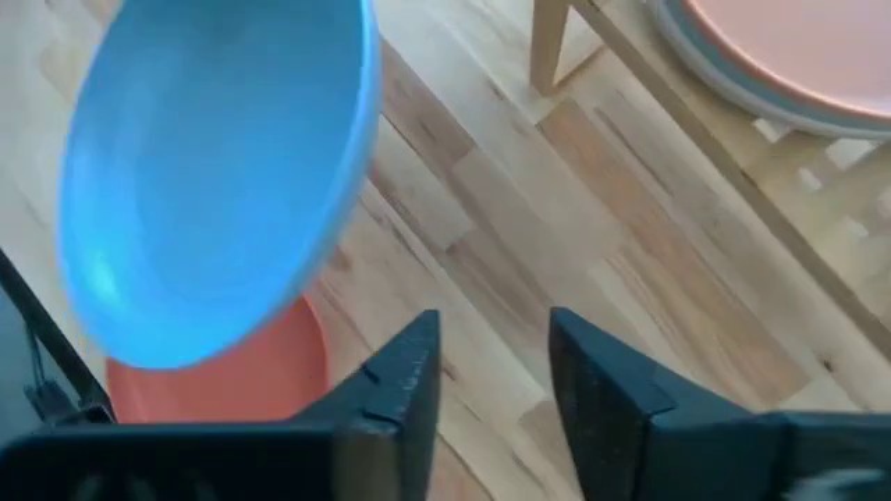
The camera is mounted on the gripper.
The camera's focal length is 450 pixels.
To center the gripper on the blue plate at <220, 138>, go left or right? Left
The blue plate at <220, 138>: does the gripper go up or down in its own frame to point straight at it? Up
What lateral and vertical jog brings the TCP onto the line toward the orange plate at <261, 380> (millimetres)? Left 178 mm, down 185 mm
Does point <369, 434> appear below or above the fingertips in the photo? Below
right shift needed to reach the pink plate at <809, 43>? Yep
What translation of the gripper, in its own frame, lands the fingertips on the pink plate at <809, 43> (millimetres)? Right 120 mm, up 70 mm, forward 85 mm
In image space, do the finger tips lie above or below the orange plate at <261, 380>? Above
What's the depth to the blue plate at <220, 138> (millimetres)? 202 mm
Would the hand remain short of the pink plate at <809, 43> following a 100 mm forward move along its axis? Nope
